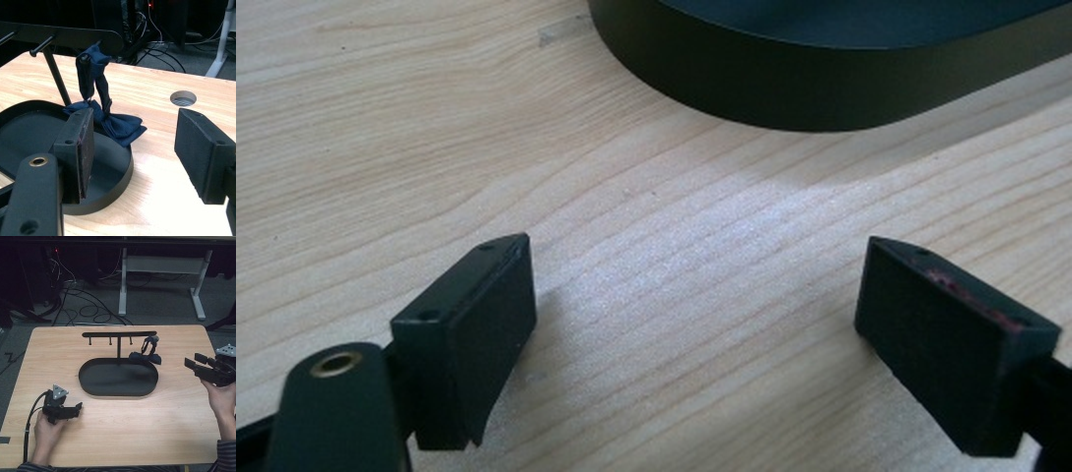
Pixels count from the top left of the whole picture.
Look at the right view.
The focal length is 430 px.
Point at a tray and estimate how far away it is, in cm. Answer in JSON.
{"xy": [826, 89], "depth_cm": 12.2}
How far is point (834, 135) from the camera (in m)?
0.137
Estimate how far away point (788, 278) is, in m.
0.115
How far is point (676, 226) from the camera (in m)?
0.120
